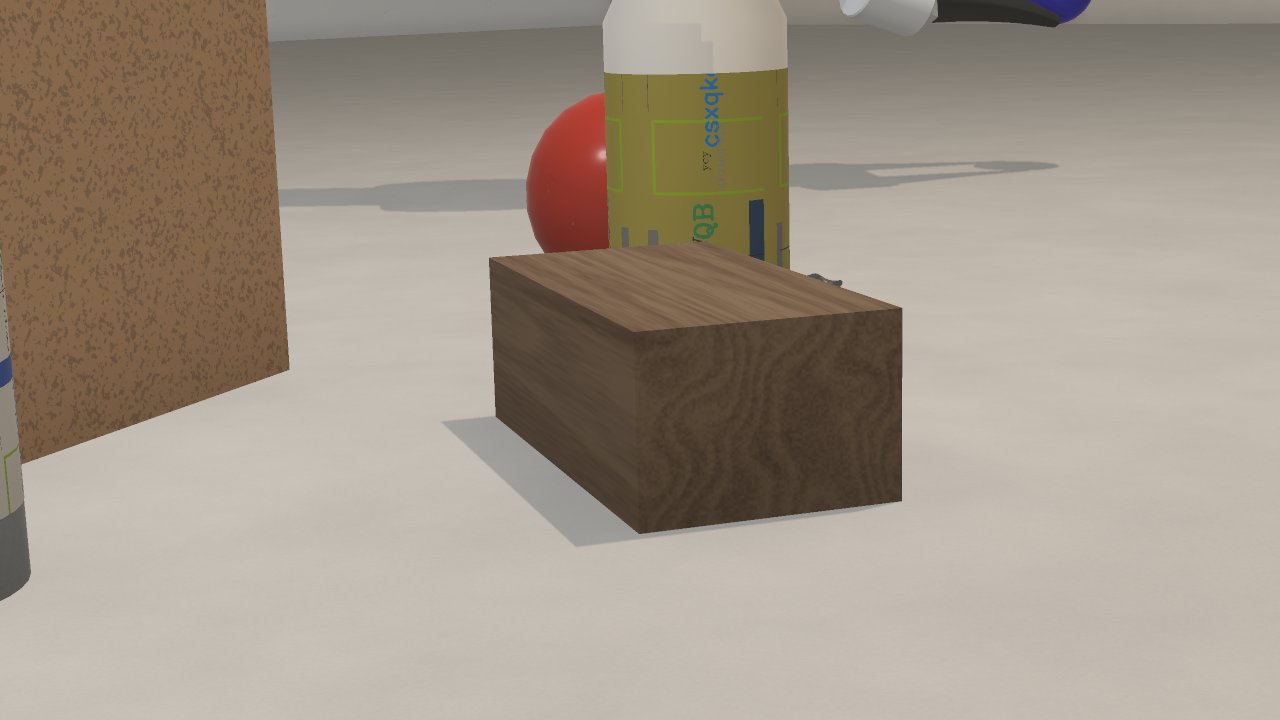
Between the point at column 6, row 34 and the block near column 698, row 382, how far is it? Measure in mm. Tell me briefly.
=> 187 mm or so.
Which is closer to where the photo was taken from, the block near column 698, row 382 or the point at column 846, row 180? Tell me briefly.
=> Closer: the block near column 698, row 382
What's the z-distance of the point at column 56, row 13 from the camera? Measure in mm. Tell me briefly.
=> 450 mm from the camera.
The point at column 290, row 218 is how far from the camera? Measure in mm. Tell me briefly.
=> It's about 910 mm away.
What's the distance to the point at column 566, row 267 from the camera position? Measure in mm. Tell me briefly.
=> It's 454 mm away.
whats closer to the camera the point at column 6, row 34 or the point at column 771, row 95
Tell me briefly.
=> The closer one is the point at column 6, row 34.
